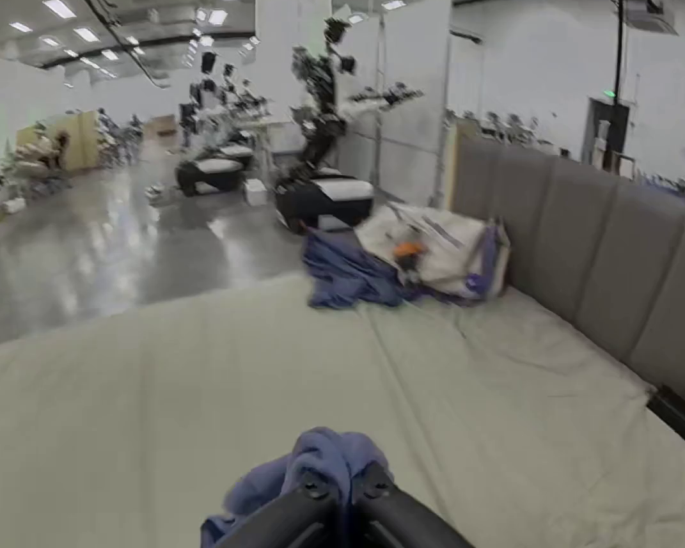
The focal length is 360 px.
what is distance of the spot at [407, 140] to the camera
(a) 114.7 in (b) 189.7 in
(a) 114.7 in
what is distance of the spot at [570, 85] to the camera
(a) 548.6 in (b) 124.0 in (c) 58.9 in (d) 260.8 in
(d) 260.8 in
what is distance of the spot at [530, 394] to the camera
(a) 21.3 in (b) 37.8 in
(a) 21.3 in
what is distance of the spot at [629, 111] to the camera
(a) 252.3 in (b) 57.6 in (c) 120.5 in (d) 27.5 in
(a) 252.3 in
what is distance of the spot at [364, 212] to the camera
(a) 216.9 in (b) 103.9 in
(b) 103.9 in
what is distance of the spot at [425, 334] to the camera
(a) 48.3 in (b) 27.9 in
(b) 27.9 in
